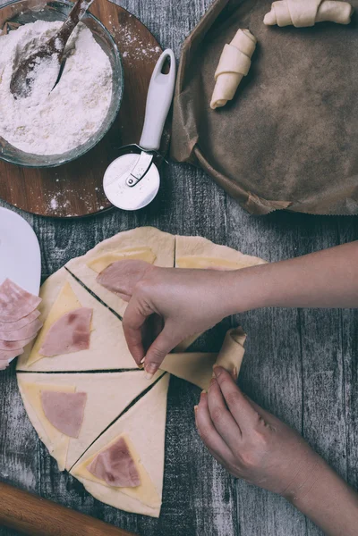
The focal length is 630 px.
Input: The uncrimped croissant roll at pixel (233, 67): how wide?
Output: 3.6cm
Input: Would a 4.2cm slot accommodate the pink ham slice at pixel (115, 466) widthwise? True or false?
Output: false
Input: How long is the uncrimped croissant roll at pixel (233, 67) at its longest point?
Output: 10.3cm
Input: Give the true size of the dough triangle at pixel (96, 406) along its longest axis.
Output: 17.3cm
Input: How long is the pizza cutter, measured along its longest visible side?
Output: 19.7cm
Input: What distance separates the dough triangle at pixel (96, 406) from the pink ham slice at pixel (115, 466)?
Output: 7.8cm
